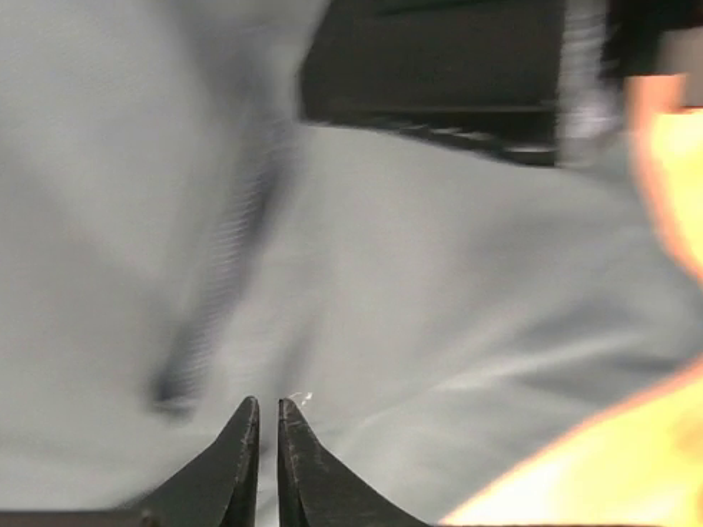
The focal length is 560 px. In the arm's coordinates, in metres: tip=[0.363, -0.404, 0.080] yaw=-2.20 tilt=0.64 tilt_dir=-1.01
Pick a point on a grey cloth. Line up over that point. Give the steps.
Grey cloth: at (19, 155)
Where the gripper would land: (222, 349)
Error right in the picture ≈ -0.063 m
Error up in the picture ≈ 0.068 m
Picture right, in the arm's axes = (cos(yaw), sin(yaw)) = (cos(-2.20), sin(-2.20)) = (-0.589, -0.808)
Picture up, in the arm's axes = (-sin(yaw), cos(yaw)) = (0.808, -0.589)
Move = error right × picture right + error up × picture up = -0.063 × (-0.589, -0.808) + 0.068 × (0.808, -0.589) = (0.092, 0.011) m
New position = tip + move = (0.363, -0.404) + (0.092, 0.011) = (0.455, -0.393) m
Length of the move = √(0.092² + 0.011²) = 0.093 m
Lined up before moving (within 0.02 m)? 0.093 ≥ 0.02, so no
